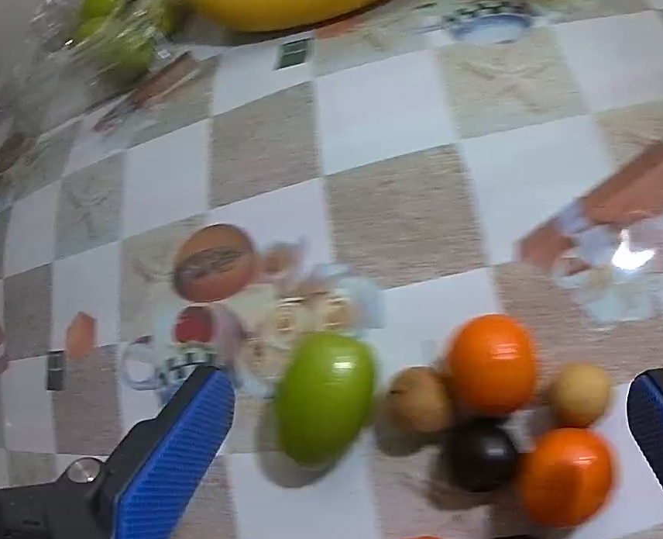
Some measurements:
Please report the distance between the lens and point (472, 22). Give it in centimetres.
The camera is 22.5 centimetres from point (472, 22).
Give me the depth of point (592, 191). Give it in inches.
7.1 inches, roughly.
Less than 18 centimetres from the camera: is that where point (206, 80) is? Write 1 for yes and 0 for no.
0
